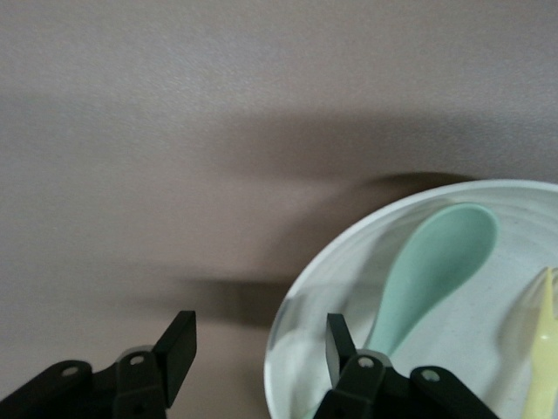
Which of the plate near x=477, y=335 and the fork is closer to the fingertips of the robot arm? -> The plate.
Quick one: lateral offset from the jaws to the spoon near x=452, y=243 (cm)? -> Right 9.0 centimetres.
Checking: how far is the spoon near x=452, y=243 from my camera right now (cm)? -> 15.6 centimetres.
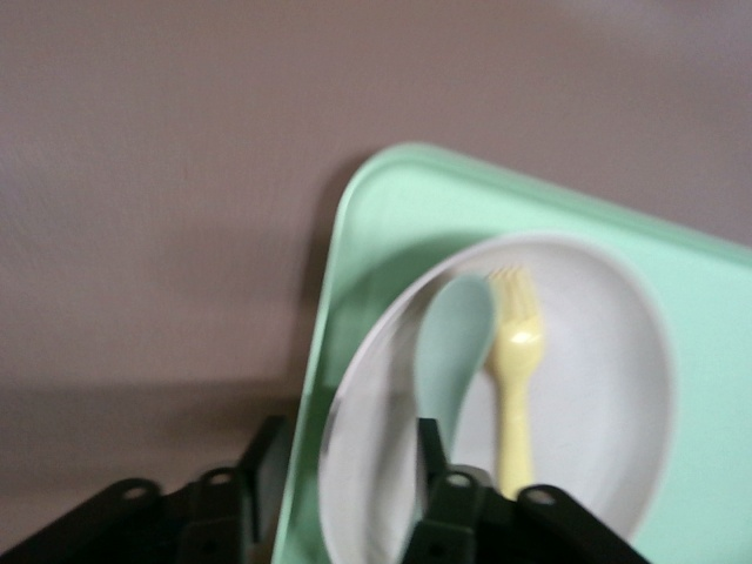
Which of the spoon and the fork is closer to the fingertips of the robot arm? -> The spoon.
Quick one: lateral offset from the jaws to the plate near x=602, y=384 (cm)? -> Right 12.5 centimetres.
Checking: how far is the plate from my camera right now (cm)? -> 23.4 centimetres.
